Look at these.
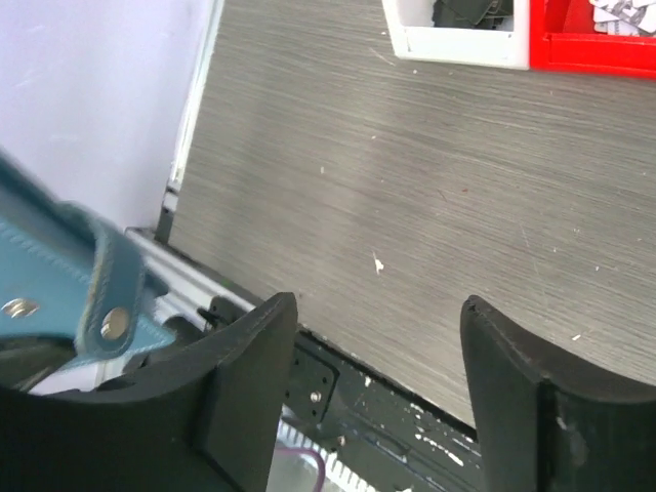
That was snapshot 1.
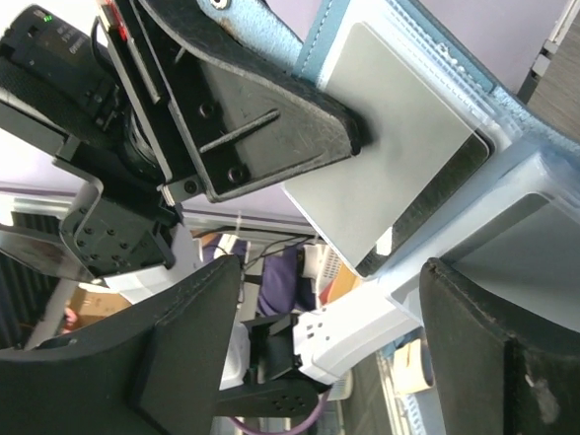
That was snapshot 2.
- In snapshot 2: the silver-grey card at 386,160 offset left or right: 0.02 m to the right
